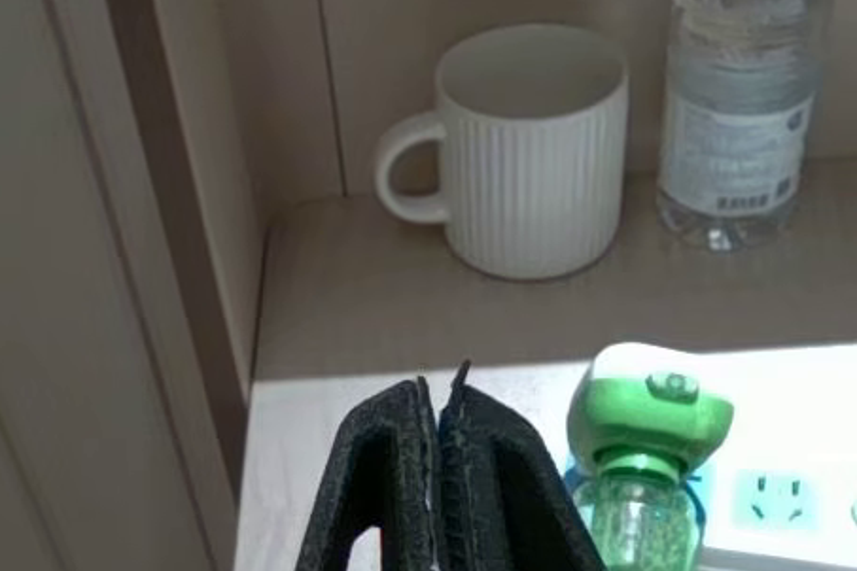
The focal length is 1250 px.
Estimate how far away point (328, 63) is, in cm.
64.1
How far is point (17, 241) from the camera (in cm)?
77.9
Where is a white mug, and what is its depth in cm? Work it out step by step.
Position in the image: (528, 82)
Edge pixels: (491, 275), (508, 26)
Apparent size = sqrt((508 - 491)**2 + (275 - 26)**2) = 250 px
True size ~ 12.1 cm
Depth = focal length * true size / apparent size = 1250 * 12.1 / 250 = 60.5 cm
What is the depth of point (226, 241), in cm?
55.7
